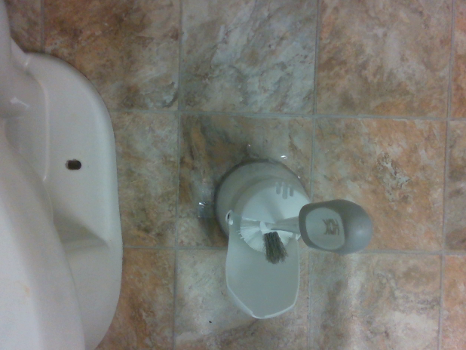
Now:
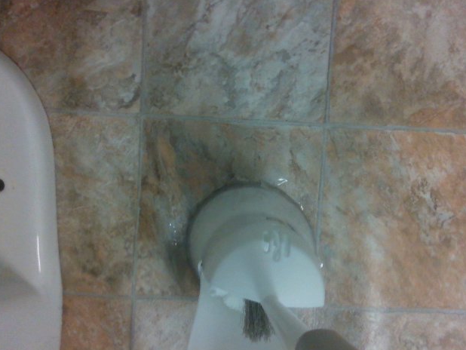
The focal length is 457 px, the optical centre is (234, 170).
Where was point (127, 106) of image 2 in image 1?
[169, 106]
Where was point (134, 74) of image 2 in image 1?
[173, 82]
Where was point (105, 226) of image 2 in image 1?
[153, 195]
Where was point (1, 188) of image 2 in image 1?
[79, 167]
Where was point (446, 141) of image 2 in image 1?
[401, 125]
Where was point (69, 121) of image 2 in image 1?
[126, 118]
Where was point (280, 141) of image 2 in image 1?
[281, 128]
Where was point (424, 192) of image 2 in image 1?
[387, 162]
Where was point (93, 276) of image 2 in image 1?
[145, 233]
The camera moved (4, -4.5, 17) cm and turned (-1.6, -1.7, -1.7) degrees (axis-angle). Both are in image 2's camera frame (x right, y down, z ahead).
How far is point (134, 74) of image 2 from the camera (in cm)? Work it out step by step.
Match in image 1: (173, 82)
Lens distortion: small
With the camera's turn undone = (173, 82) rotated by (1.6, 1.7, 1.7) degrees = (189, 67)
Shift in x = 189 - 134 = 55 px
Pixels from centre = 189 - 234 = -45 px
Depth = (focal length · move right - pixels from centre · move ahead) / shift = (457 · 4 - (-45) · 17) / 55 = (1828 - (-765)) / 55 = 2593 / 55 = 47.1 cm
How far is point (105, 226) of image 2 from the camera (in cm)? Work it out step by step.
Match in image 1: (153, 195)
Lens distortion: small
With the camera's turn undone = (153, 195) rotated by (1.6, 1.7, 1.7) degrees = (166, 180)
Shift in x = 166 - 105 = 61 px
Pixels from centre = 166 - 234 = -68 px
Depth = (focal length · move right - pixels from centre · move ahead) / shift = (457 · 4 - (-68) · 17) / 61 = (1828 - (-1156)) / 61 = 2984 / 61 = 48.9 cm
